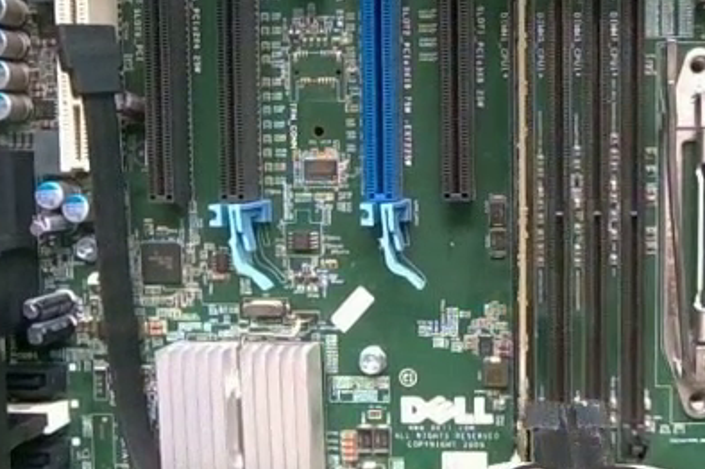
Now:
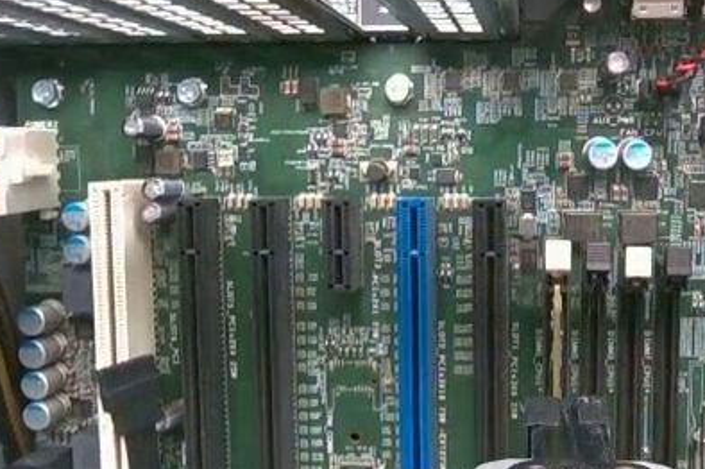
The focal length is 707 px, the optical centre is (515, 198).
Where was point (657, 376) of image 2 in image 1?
[624, 54]
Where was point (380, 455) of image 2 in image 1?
[344, 149]
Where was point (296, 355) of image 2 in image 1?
[260, 46]
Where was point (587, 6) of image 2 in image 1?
out of view
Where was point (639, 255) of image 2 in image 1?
out of view
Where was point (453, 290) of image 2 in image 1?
out of view
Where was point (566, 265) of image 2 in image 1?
out of view
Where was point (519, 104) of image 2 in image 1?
out of view
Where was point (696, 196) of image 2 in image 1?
out of view
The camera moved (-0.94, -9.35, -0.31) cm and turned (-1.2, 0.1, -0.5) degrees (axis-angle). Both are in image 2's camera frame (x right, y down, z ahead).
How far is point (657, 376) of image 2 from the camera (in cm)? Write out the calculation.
In image 1: (624, 54)
Lens distortion: small
Corrected for the turn = (624, 54) rotated by (1.2, -0.1, 0.5) degrees = (625, 40)
Shift in y = 40 - 376 = -336 px
Pixels from centre = 40 - 198 = -158 px
Depth = (focal length * move down - pixels from centre * move ahead) / shift = (707 * (-9.35) - (-158) * (-0.31)) / (-336) = (-6610.45 - 48.98) / (-336) = -6659.43 / (-336) = 19.8 cm
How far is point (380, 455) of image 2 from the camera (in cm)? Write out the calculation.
In image 1: (344, 149)
Lens distortion: small
Corrected for the turn = (344, 149) rotated by (1.2, -0.1, 0.5) degrees = (343, 133)
Shift in y = 133 - 455 = -322 px
Pixels from centre = 133 - 198 = -65 px
Depth = (focal length * move down - pixels from centre * move ahead) / shift = (707 * (-9.35) - (-65) * (-0.31)) / (-322) = (-6610.45 - 20.15) / (-322) = -6630.6 / (-322) = 20.6 cm
